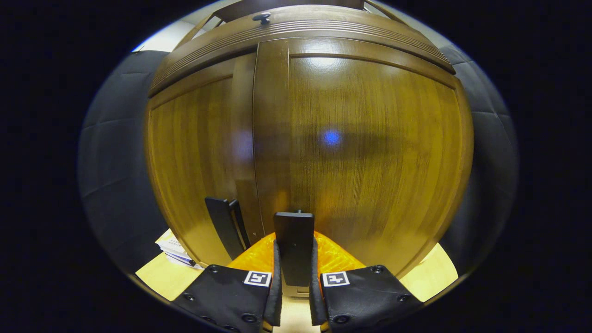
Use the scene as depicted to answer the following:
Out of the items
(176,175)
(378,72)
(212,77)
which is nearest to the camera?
(378,72)

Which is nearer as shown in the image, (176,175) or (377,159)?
(377,159)

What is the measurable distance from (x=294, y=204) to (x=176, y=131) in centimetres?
17.9

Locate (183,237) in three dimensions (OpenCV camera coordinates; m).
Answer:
(-0.237, 0.159, 0.211)

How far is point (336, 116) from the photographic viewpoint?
0.359 feet

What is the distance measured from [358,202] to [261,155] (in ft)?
0.340

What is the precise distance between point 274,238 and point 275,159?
0.081 m

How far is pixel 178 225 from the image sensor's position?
0.200 metres

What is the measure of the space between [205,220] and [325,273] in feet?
0.616

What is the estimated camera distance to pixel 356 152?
0.116 metres

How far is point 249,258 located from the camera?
0.086 metres

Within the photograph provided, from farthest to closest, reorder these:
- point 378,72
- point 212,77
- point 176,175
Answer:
point 176,175 > point 212,77 > point 378,72

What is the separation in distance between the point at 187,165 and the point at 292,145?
0.449ft

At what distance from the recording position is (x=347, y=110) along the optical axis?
0.106 meters

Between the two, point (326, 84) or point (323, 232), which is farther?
point (323, 232)

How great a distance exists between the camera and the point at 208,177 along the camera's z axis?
14.7 cm

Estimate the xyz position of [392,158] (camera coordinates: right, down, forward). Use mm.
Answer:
(86, -11, 112)

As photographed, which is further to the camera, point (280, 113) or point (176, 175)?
point (176, 175)

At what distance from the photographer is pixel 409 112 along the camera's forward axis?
0.096 m

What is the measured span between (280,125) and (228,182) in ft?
0.280

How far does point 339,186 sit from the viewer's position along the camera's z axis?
12.7 cm

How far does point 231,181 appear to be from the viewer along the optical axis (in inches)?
5.59

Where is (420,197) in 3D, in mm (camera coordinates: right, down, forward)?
(134, 33, 116)
